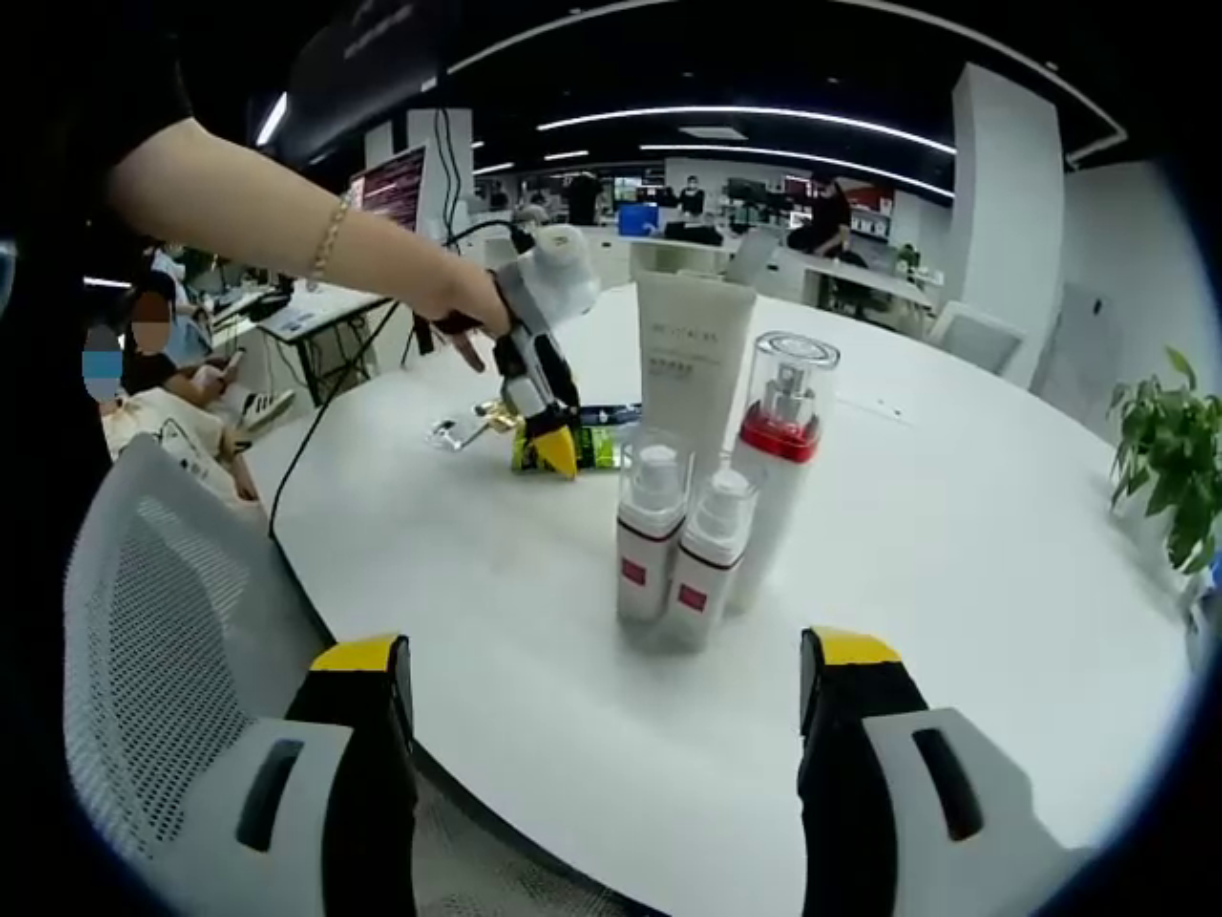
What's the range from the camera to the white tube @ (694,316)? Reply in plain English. The estimated depth of the white tube @ (694,316) from the camera is 180 mm.
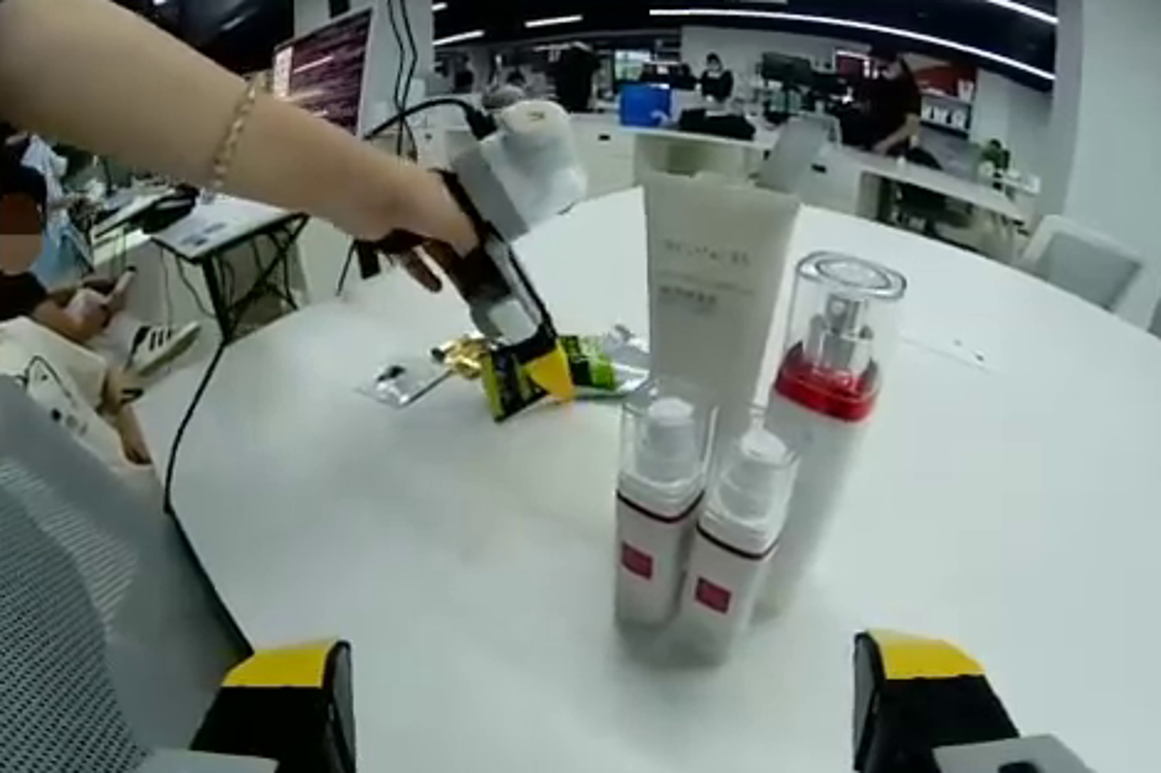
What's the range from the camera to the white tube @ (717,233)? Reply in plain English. The estimated depth of the white tube @ (717,233) from the camera is 181 mm.
